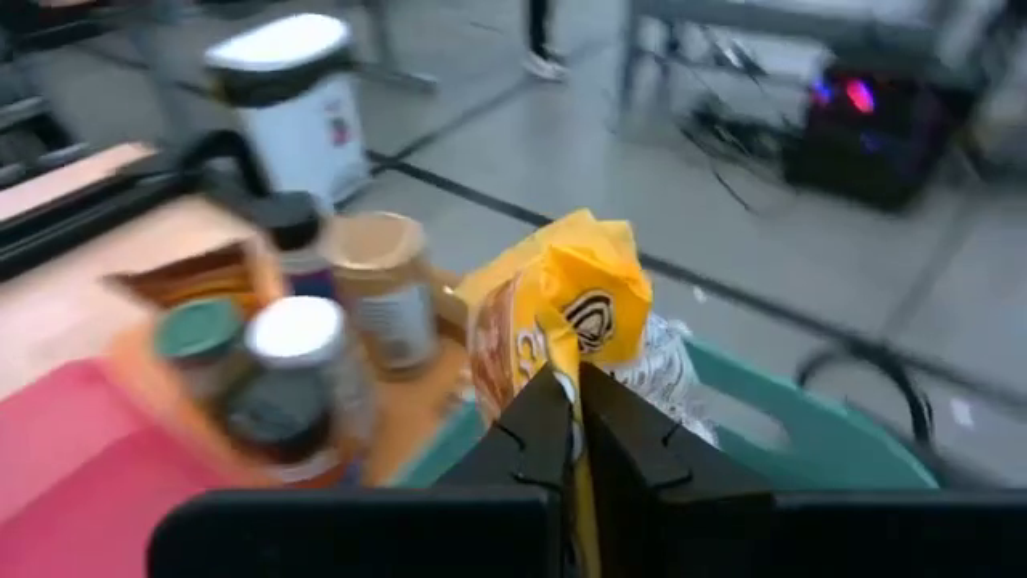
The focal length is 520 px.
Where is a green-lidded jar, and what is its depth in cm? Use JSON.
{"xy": [198, 337], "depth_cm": 27.8}
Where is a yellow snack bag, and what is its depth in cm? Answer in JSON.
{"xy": [557, 297], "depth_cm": 10.3}
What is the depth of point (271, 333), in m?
0.278
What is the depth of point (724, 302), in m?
1.594
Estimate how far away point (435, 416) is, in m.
0.363
